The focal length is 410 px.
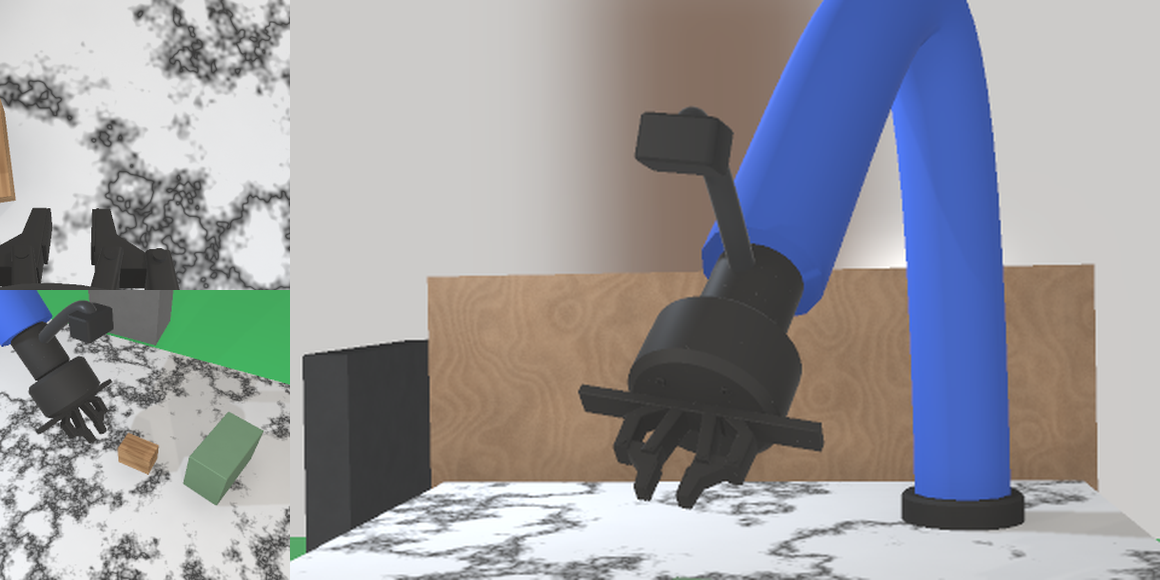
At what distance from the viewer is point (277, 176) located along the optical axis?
25.6cm

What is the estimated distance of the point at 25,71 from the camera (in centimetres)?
23.2

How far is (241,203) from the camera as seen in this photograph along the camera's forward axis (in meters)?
0.25

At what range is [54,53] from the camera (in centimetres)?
23.8

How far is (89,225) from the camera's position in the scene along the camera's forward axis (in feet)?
0.73

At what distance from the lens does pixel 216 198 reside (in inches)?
9.62

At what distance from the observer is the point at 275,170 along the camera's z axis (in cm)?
25.7

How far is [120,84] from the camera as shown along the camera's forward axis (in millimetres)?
244
